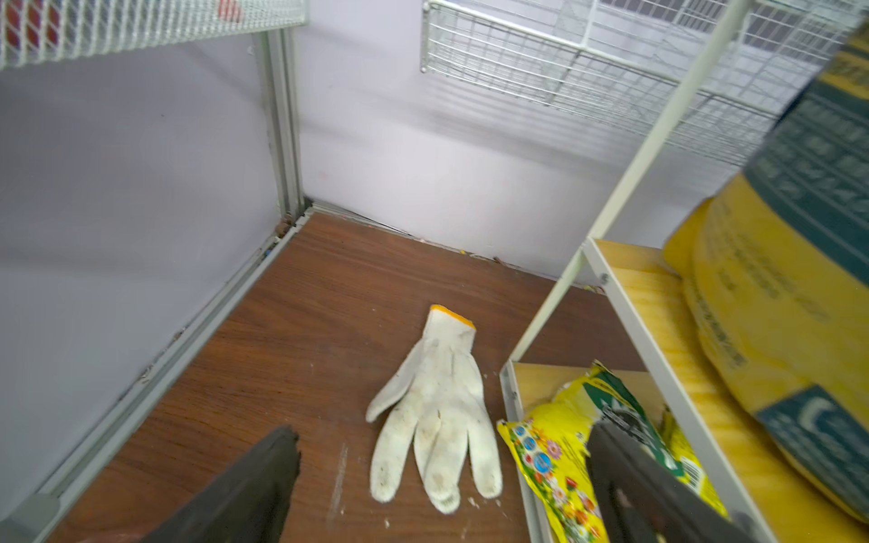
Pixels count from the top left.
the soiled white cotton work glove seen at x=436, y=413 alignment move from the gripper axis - left 0.001 m and down 0.173 m
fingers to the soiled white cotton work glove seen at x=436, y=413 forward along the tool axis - 0.150 m
